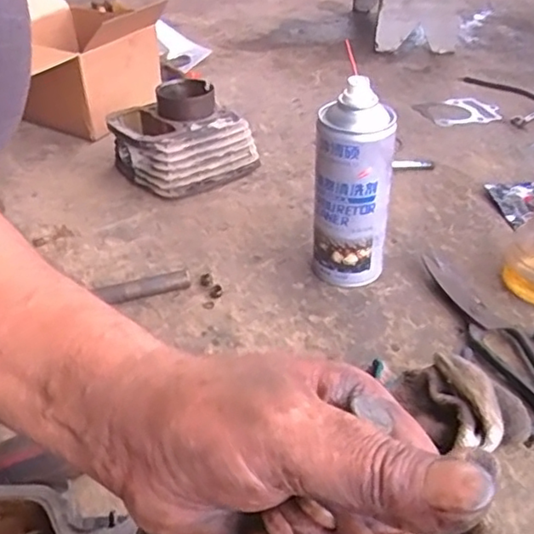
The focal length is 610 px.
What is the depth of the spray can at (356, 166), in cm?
53.3
